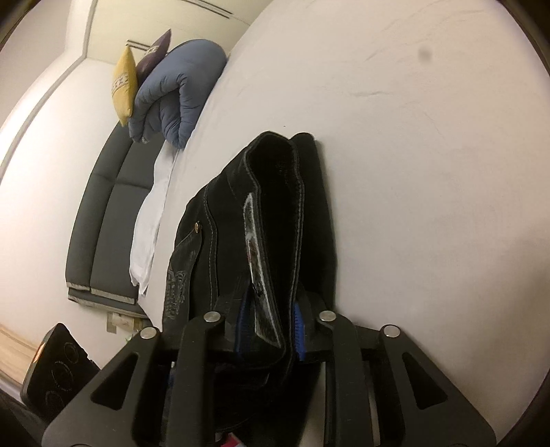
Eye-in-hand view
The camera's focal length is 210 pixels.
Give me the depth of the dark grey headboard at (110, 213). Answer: 149.4 centimetres.
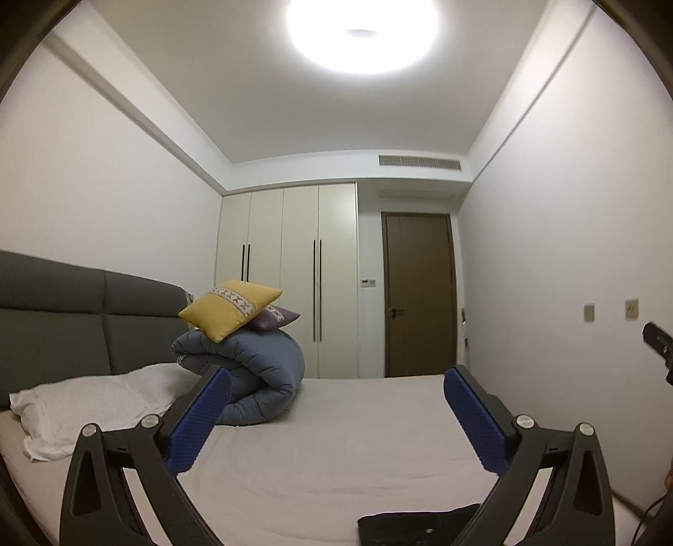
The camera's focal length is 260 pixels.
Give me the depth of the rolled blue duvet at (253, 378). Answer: 96.8 centimetres.
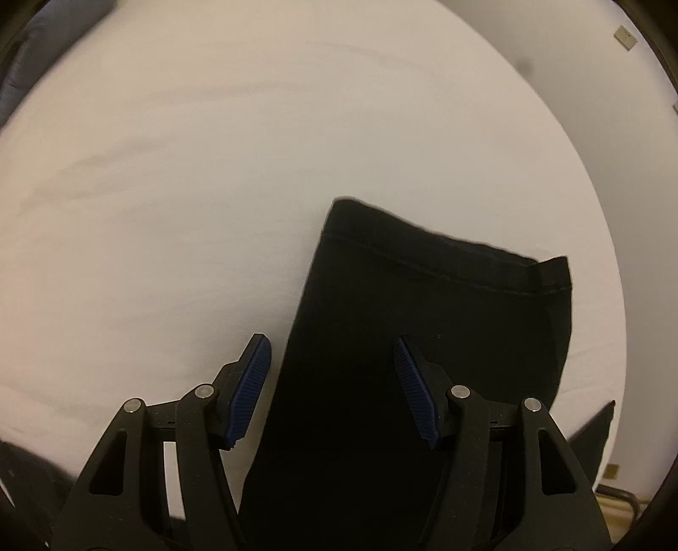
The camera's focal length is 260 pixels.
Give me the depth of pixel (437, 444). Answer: 6.4 centimetres.
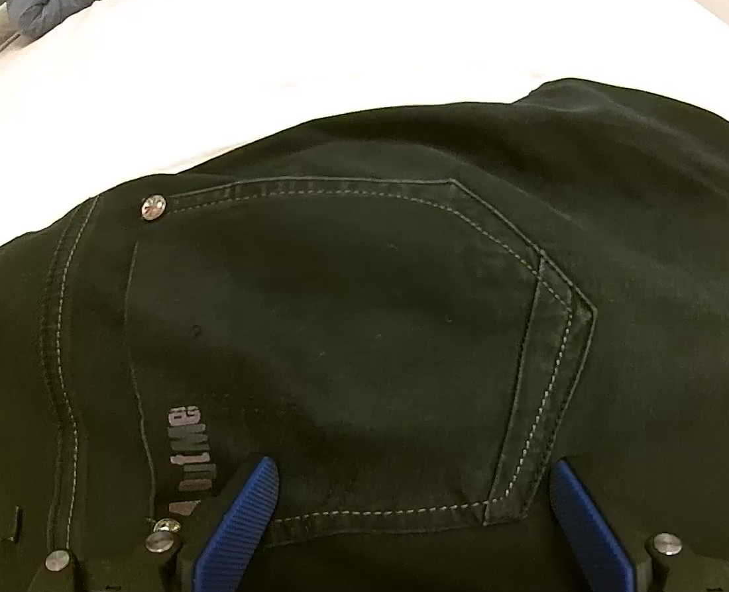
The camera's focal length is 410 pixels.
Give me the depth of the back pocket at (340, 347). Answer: 13.9 centimetres.
